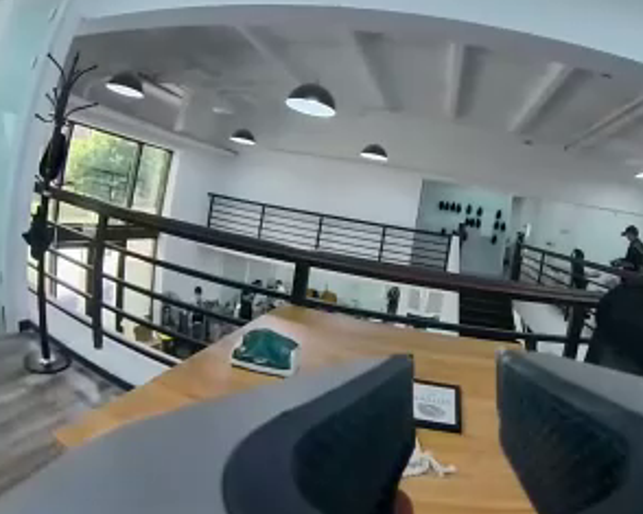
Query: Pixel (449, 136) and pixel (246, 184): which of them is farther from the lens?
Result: Pixel (246, 184)
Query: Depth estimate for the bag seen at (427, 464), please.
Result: 0.54 m
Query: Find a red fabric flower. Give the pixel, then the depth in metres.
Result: I don't see a red fabric flower.
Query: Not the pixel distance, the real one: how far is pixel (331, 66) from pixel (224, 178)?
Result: 4.24 m
